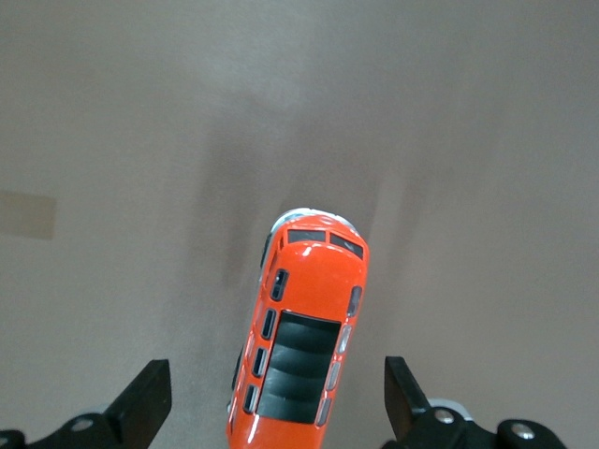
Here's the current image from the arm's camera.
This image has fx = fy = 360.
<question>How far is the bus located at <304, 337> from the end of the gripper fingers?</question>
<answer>2.0 cm</answer>
